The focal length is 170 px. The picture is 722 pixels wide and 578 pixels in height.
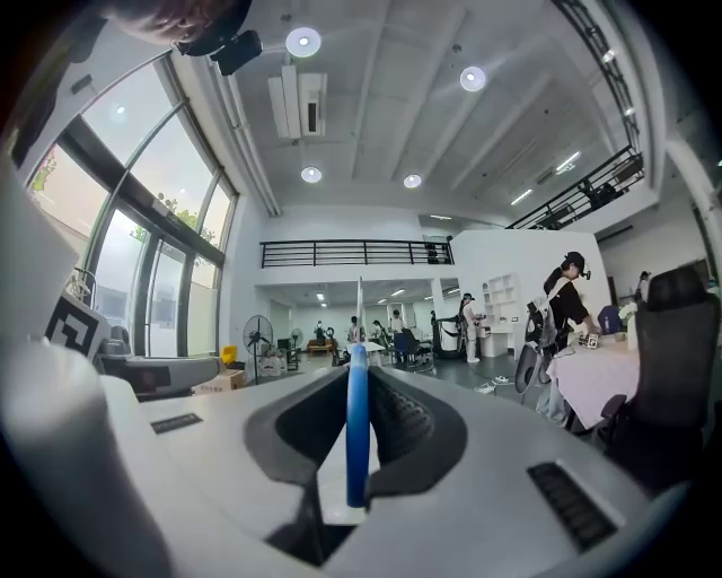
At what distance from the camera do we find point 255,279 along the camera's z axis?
13.129ft

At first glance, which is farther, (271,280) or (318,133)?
(271,280)

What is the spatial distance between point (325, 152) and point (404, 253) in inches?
149.99

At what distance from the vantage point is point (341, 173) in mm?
4864

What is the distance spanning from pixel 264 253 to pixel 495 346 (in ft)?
20.913

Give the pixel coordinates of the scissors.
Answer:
(357, 435)

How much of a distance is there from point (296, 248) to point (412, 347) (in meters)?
3.933

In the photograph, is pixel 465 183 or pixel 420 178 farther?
pixel 465 183

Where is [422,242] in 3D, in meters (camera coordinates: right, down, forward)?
(1.916, -1.377, 5.162)

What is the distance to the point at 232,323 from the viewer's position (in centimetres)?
288.2

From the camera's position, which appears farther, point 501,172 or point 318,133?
point 501,172

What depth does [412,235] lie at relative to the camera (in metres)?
5.253

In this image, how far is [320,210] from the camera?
16.190ft

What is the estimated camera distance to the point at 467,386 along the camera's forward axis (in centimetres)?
212.0

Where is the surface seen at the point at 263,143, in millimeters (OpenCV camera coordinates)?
(-2611, -3718, 3293)

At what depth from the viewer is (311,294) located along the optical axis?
5.841 m

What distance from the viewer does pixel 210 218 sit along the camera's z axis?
2.629 metres

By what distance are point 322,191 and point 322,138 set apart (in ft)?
5.443
